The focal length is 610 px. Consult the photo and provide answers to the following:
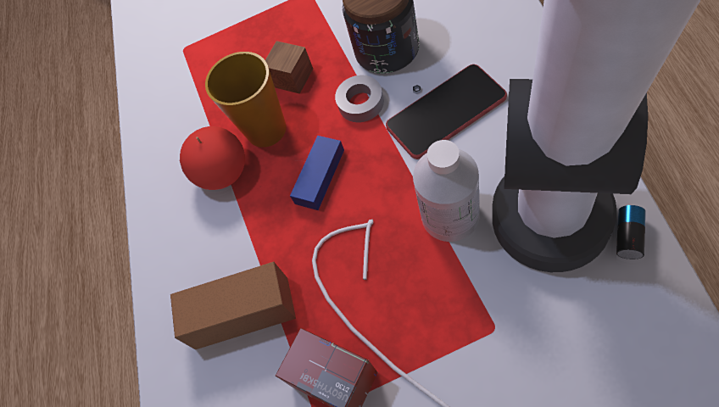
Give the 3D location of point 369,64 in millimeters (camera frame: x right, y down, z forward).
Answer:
(12, -178, 776)

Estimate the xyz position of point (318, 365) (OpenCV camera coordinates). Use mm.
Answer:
(-39, 153, 573)

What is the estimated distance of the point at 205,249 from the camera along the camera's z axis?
72.1cm

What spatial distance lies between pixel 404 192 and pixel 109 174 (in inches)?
59.10

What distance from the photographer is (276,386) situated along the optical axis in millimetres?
632

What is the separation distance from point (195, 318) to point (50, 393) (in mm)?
1274

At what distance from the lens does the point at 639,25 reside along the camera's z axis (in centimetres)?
27.3

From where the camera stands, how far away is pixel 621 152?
462 mm

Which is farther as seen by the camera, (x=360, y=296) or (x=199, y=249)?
(x=199, y=249)

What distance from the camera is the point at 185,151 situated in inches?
27.92

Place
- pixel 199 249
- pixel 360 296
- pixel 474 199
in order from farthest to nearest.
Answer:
pixel 199 249 > pixel 360 296 > pixel 474 199

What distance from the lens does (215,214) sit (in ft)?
2.431

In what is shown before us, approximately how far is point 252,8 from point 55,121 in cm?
149.2

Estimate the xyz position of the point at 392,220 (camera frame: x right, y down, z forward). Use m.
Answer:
(0.038, 0.020, 0.693)

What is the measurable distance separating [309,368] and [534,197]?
26.4cm

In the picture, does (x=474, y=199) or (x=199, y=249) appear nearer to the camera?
(x=474, y=199)

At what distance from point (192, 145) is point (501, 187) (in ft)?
1.162

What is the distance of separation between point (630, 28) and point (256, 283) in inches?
17.87

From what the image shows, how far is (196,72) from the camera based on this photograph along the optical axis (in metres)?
0.853

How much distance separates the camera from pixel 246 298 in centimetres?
62.6

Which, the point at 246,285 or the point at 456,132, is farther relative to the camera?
the point at 456,132

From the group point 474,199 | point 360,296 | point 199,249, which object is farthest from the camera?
point 199,249

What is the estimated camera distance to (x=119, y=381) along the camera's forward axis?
63.63 inches
